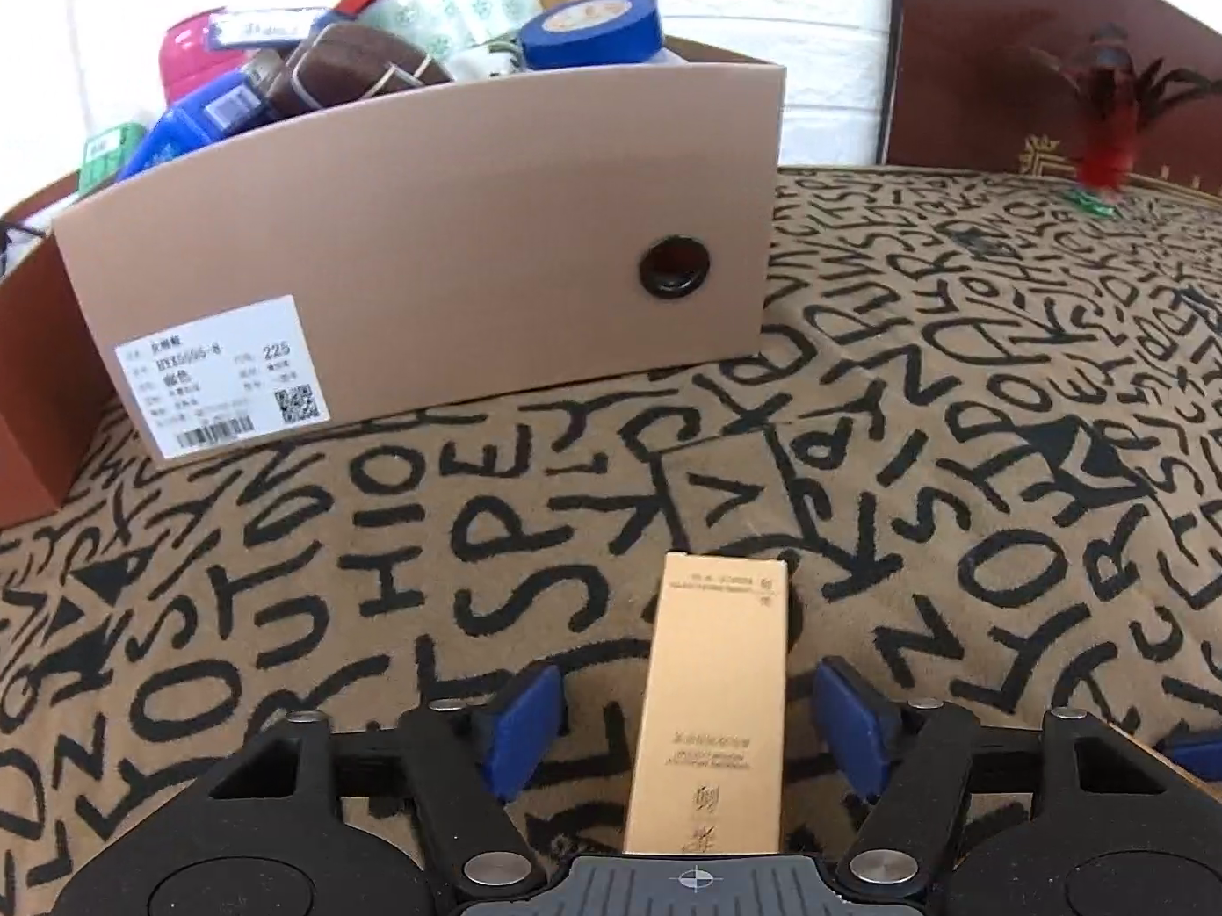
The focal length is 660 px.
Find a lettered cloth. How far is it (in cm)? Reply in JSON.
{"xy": [1059, 469], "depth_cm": 21.8}
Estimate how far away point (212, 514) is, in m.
0.191
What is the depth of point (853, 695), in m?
0.118
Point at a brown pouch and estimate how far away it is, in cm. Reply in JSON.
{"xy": [347, 76], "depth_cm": 14.7}
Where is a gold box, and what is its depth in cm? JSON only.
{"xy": [713, 704], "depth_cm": 13.1}
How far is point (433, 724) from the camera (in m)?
0.092
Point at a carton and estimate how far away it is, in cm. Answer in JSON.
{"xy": [454, 274], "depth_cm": 19.7}
